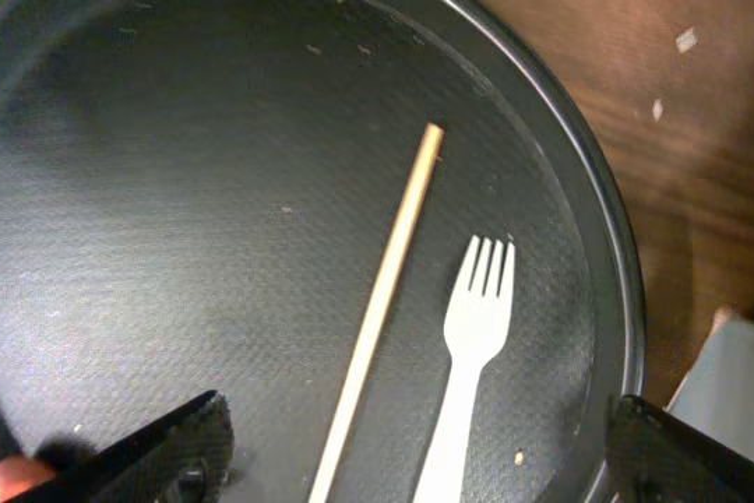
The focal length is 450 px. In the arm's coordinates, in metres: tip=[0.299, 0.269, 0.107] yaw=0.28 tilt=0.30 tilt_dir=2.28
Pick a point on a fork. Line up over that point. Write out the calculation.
Fork: pixel (478, 313)
Where the gripper would land: (453, 291)
Error right in the image: about 0.011 m
Error up in the image: about -0.008 m
Image right, in the arm's axes = (cos(yaw), sin(yaw)) = (cos(0.28), sin(0.28)) = (0.961, 0.276)
Image up, in the arm's axes = (-sin(yaw), cos(yaw)) = (-0.276, 0.961)
Move = error right * image right + error up * image up = 0.011 * (0.961, 0.276) + (-0.008) * (-0.276, 0.961) = (0.013, -0.005) m
Goal = tip + move = (0.299, 0.269) + (0.013, -0.005) = (0.312, 0.264) m
Length of the move = sqrt(0.013^2 + (-0.005)^2) = 0.014 m
Lined up before the move (within 0.02 m)? 0.014 < 0.02, so yes
